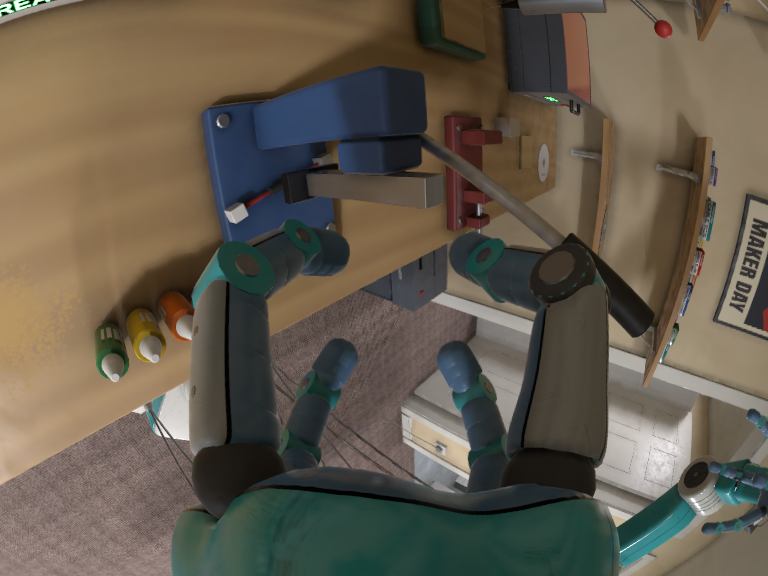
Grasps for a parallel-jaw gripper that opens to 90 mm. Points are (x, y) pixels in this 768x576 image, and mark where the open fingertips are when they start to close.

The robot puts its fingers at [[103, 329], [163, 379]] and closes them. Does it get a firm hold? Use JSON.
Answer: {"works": false, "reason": "blocked"}

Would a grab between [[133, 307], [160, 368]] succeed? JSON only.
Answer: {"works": true}

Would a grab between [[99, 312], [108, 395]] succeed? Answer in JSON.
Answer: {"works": true}

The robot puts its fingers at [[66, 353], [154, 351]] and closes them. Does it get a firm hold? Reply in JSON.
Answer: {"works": false, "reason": "blocked"}

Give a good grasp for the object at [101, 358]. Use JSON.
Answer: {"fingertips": [[99, 322], [125, 386]]}

